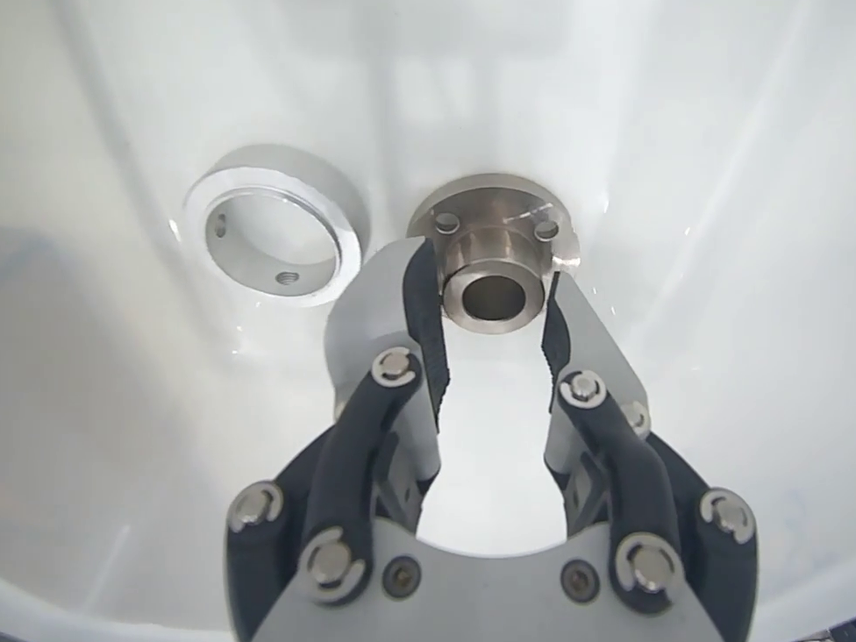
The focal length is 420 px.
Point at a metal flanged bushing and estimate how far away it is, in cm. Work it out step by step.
Position in the image: (492, 264)
Endpoints: (465, 177), (533, 319)
Apparent span = sqrt((533 - 465)**2 + (319 - 177)**2) = 157 px
True span ~ 4.7 cm
Distance = focal length * true span / apparent span = 420 * 4.7 / 157 = 12.6 cm
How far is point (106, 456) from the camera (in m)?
0.207
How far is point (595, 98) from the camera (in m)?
0.108
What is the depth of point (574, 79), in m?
0.104
